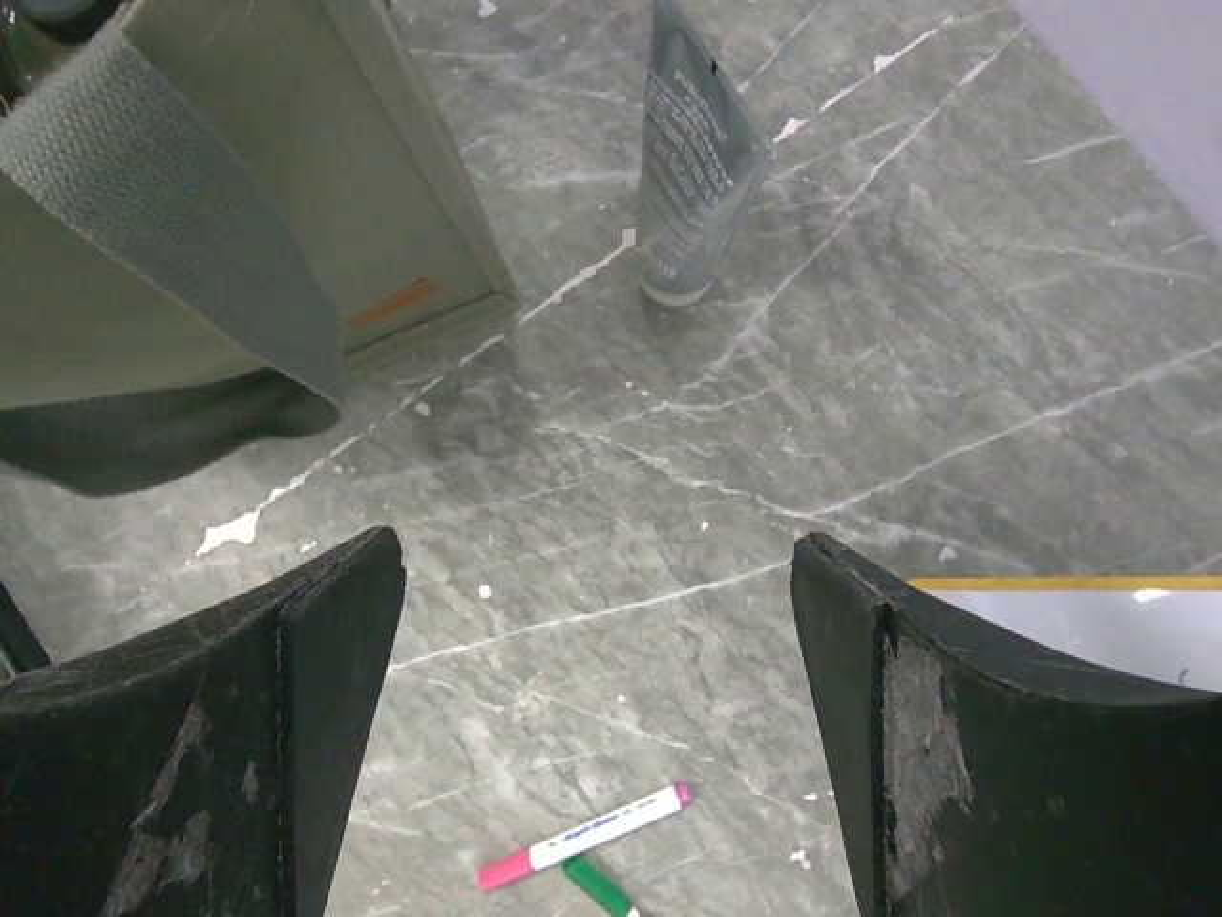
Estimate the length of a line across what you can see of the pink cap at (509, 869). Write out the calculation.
Actual size: about 2.9 cm
Endpoints: (480, 883), (529, 861)
Apparent size = sqrt((529 - 480)^2 + (883 - 861)^2) = 54 px
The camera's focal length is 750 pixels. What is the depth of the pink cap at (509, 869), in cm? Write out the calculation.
Distance from the camera = focal length * actual size / apparent size = 750 * 2.9 / 54 = 40.3 cm
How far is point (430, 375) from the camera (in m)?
0.444
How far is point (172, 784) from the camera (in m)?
0.069
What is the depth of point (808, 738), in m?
0.420
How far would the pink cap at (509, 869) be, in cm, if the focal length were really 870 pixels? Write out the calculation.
Distance from the camera = focal length * actual size / apparent size = 870 * 2.9 / 54 = 46.7 cm
